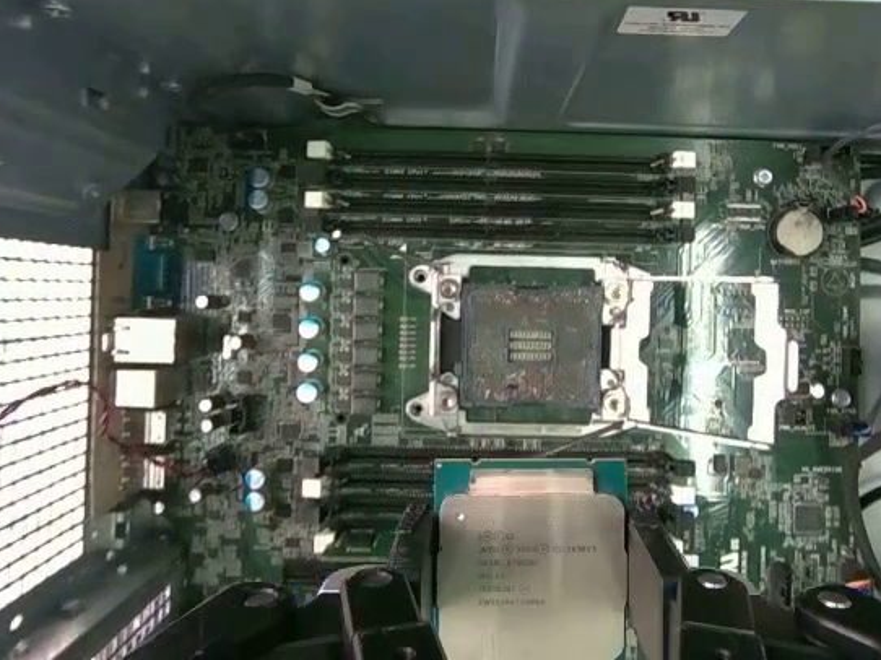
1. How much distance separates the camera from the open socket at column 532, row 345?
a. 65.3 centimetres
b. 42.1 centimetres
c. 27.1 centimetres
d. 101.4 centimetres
c
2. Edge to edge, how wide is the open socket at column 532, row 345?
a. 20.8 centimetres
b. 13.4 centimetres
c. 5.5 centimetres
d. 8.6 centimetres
d
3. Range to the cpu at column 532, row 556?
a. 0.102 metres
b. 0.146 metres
b
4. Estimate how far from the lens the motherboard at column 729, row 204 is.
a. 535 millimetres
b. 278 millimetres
b
